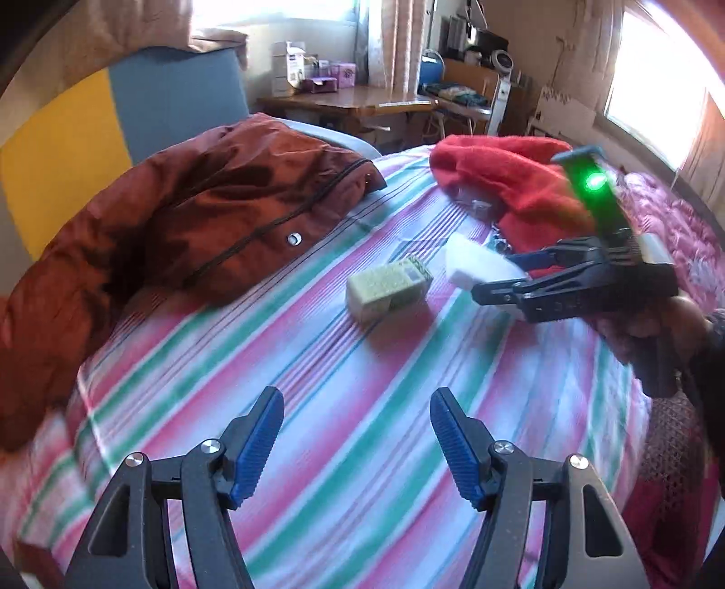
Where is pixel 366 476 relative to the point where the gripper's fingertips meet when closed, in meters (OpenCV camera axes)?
(0.007, 0.070, 0.031)

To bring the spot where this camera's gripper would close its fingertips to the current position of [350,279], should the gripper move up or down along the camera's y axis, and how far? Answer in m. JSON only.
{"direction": "up", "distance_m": 0.064}

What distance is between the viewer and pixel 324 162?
301 millimetres

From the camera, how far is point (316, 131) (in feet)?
1.828

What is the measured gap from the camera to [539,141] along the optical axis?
0.352 m

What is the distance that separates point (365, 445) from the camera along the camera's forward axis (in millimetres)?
175

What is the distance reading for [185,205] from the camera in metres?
0.214

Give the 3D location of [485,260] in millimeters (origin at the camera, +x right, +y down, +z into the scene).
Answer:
(119, -51, 233)

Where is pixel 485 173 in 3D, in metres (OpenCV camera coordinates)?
(0.178, -0.196, 0.316)

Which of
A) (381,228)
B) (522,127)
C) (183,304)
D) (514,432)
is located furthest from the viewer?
(522,127)

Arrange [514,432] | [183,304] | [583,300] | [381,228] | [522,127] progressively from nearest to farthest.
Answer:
[583,300]
[514,432]
[183,304]
[381,228]
[522,127]

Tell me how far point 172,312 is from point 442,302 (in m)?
0.259

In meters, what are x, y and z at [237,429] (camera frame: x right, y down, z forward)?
(-0.040, 0.038, 0.083)

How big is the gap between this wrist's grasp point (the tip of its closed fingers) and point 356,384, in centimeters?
7.3

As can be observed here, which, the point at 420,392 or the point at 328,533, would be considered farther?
the point at 420,392

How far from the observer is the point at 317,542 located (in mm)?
131

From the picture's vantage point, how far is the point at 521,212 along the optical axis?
0.290 m

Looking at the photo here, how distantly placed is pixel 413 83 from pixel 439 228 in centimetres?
133.8

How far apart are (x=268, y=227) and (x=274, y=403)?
203 millimetres

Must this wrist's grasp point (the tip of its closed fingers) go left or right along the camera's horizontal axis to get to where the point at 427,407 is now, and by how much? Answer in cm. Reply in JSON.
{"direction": "right", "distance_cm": 5.3}

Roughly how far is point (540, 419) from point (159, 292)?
380mm

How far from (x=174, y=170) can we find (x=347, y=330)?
0.782 ft

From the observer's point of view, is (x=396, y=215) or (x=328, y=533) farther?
(x=396, y=215)

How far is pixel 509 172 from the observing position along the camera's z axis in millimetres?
302

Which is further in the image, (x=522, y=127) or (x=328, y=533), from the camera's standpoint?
(x=522, y=127)

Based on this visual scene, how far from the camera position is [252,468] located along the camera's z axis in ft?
0.244

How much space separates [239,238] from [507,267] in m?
0.257
